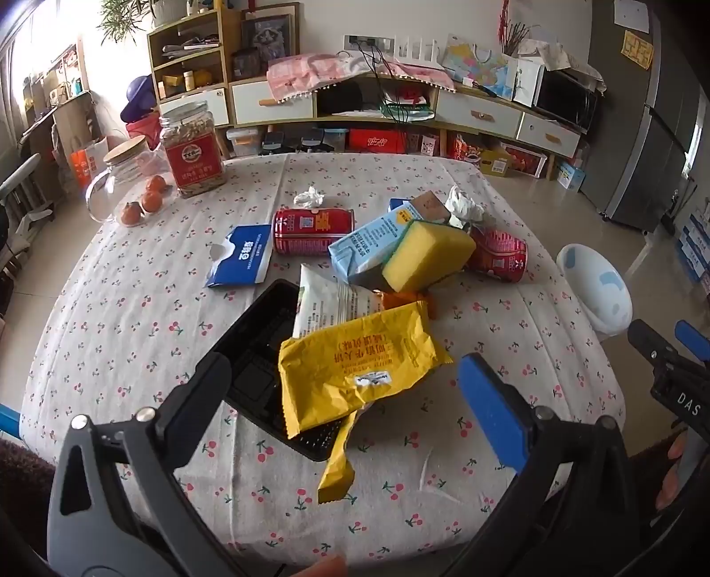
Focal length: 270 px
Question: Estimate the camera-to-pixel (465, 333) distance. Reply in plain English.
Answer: I'd say 243 millimetres.

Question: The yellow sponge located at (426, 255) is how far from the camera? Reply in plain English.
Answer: Its depth is about 211 millimetres.

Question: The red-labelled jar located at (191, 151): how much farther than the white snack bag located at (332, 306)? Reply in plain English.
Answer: Approximately 134 millimetres.

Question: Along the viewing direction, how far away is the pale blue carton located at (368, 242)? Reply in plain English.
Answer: I'd say 244 millimetres.

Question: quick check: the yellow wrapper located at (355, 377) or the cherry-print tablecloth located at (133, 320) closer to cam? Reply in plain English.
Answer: The yellow wrapper sits closer.

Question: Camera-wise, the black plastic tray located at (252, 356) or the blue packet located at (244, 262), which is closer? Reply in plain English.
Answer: That's the black plastic tray.

